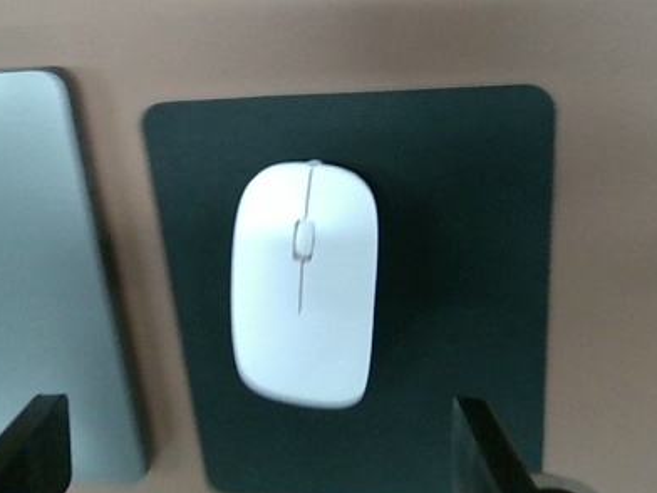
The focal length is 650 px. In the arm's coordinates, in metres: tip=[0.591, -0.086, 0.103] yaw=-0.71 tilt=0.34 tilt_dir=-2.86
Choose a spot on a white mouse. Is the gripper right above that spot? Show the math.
White mouse: at (304, 247)
Where the gripper would land: (321, 243)
Offset right in the image ≈ -0.007 m
Offset up in the image ≈ -0.002 m
Image right, in the arm's axes = (cos(yaw), sin(yaw)) = (cos(-0.71), sin(-0.71)) = (0.758, -0.652)
Image up, in the arm's axes = (-sin(yaw), cos(yaw)) = (0.652, 0.758)
Move = offset right × image right + offset up × image up = -0.007 × (0.758, -0.652) + (-0.002) × (0.652, 0.758) = (-0.007, 0.003) m
New position = tip + move = (0.591, -0.086) + (-0.007, 0.003) = (0.584, -0.083) m
Distance to move = √((-0.007)² + 0.003²) = 0.008 m
Lined up (within 0.02 m)? 0.008 < 0.02, so yes
